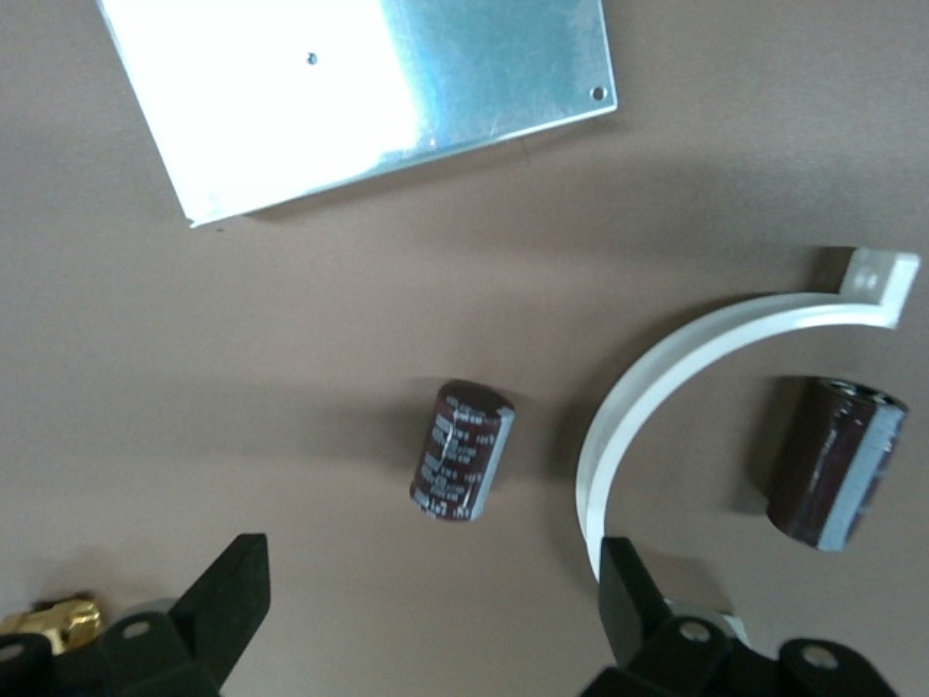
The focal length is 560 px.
<question>If this image were displayed mirrored, would the white curved bracket show up on the right or left half?</question>
<answer>left</answer>
<question>After applying np.flipud to the image, which would appear higher, the white curved bracket or the dark brown electrolytic capacitor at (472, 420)?</question>
<answer>the dark brown electrolytic capacitor</answer>
<question>If the white curved bracket were nudged slightly to the right from the camera's view, would the white curved bracket and the dark brown electrolytic capacitor end up closer together or further apart?</question>
<answer>further apart</answer>
